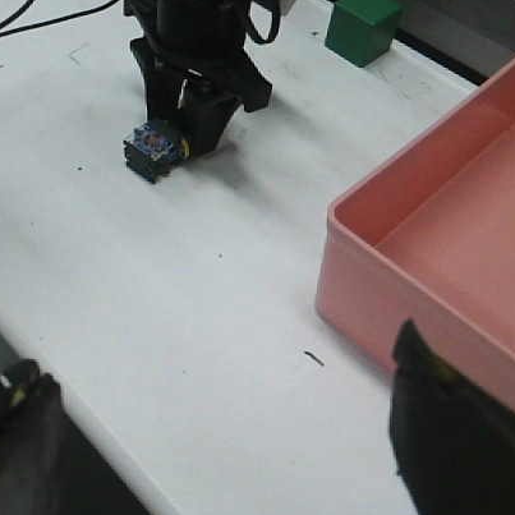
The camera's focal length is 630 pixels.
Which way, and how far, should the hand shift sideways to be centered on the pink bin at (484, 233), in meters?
Something like 0.208 m right.
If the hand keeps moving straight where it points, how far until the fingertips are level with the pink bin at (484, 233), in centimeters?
Estimated 36.3 cm.
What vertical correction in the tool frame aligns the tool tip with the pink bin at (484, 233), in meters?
Move 0.105 m down.
